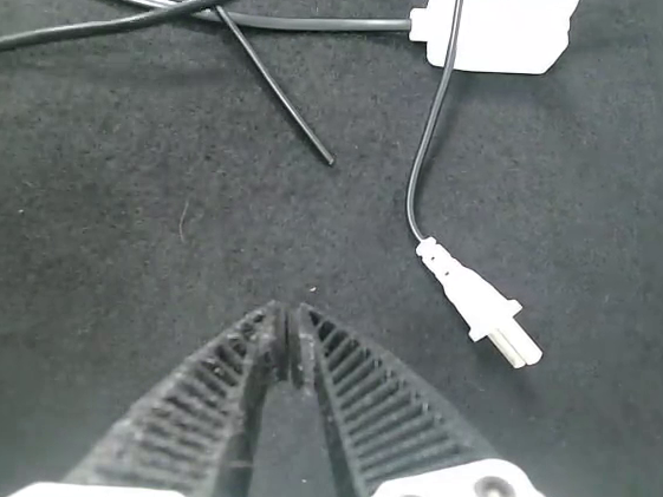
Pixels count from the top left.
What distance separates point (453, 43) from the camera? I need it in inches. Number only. 7.7
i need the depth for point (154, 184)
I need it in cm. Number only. 19.0
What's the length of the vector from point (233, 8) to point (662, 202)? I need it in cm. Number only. 18.0
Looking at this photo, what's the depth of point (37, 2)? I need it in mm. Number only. 201
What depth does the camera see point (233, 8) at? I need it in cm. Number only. 20.8
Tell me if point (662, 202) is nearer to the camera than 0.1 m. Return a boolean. False
